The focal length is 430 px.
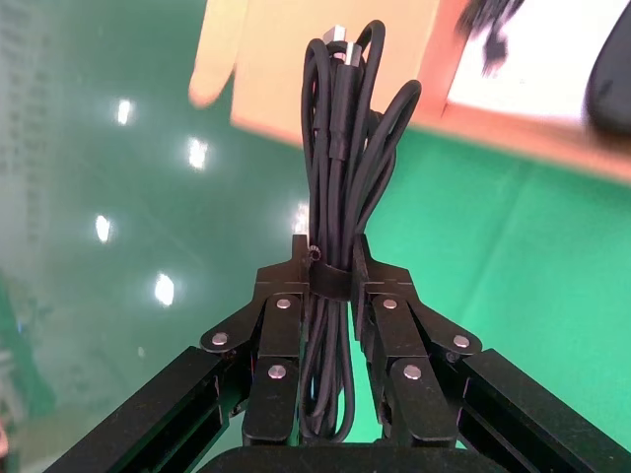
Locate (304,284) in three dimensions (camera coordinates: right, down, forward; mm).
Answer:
(-4, 15, 134)

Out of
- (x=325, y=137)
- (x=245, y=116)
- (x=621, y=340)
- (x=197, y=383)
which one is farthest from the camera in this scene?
(x=245, y=116)

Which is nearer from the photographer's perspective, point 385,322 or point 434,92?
point 385,322

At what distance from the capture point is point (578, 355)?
29.0cm

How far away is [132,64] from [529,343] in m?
0.581

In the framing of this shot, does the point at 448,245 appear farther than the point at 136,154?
No

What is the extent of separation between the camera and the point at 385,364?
0.325ft

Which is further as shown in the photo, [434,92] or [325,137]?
[434,92]

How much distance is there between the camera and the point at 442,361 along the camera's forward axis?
10.7cm

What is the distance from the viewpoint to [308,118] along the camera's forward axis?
0.160 meters

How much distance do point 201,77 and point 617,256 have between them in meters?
0.437

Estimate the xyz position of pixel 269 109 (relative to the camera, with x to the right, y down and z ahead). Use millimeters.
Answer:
(-47, -128, 435)

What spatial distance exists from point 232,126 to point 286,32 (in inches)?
4.53

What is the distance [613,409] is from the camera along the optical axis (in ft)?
0.918

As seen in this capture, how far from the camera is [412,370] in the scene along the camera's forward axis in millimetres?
95

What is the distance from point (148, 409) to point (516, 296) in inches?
11.33

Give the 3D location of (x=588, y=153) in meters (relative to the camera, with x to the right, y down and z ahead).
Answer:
(0.172, -0.053, 0.273)

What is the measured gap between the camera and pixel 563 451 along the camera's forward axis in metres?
0.078

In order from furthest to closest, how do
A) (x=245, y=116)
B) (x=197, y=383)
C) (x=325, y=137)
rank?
(x=245, y=116) > (x=325, y=137) > (x=197, y=383)

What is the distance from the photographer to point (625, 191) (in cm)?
26.9

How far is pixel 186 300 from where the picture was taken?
1.781 ft

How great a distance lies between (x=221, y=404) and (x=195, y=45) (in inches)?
19.39

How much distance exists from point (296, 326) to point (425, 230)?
0.255 meters
